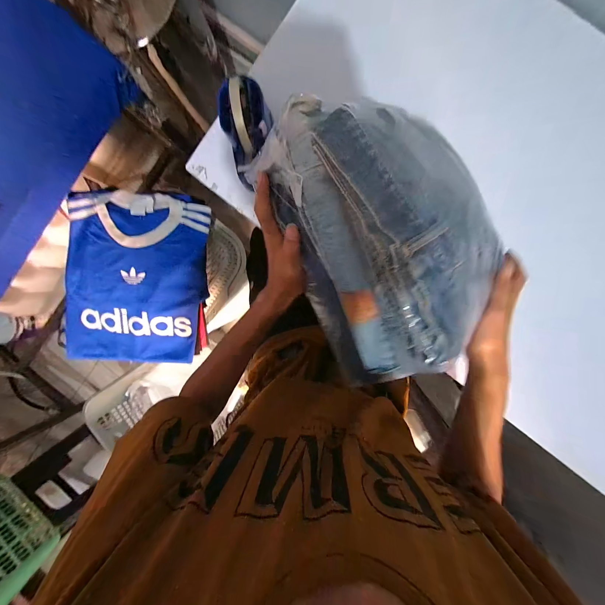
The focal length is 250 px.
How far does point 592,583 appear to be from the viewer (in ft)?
2.637

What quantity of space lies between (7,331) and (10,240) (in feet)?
3.426

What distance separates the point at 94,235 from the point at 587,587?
1.702m

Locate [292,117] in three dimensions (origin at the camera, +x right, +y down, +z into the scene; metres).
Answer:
(-0.009, -0.165, 0.227)

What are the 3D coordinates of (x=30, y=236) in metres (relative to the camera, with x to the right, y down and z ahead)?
(-0.523, -0.127, 0.490)

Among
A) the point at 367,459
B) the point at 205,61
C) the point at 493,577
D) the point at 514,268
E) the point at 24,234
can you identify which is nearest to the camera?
the point at 493,577

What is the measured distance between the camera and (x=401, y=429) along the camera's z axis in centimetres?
39.2

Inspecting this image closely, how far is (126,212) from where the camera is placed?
1.701ft

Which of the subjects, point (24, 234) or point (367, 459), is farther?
point (24, 234)

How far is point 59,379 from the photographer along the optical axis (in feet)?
4.250

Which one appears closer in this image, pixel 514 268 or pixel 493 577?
pixel 493 577

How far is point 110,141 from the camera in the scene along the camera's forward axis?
48.32 inches

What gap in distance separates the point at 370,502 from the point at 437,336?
158 mm

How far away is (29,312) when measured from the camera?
1164 mm

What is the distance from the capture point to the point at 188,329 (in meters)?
0.563

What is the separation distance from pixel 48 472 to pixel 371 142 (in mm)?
1690

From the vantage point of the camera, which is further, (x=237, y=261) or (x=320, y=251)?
(x=237, y=261)

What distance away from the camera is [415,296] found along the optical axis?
9.50 inches

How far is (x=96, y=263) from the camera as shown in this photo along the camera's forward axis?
0.534 m

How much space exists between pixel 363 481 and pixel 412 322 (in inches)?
6.14

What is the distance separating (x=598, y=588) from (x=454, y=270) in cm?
129.4

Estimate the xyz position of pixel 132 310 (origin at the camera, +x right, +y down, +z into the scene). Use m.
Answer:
(-0.365, 0.017, 0.547)

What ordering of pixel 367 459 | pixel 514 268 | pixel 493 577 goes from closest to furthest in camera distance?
pixel 493 577 → pixel 367 459 → pixel 514 268
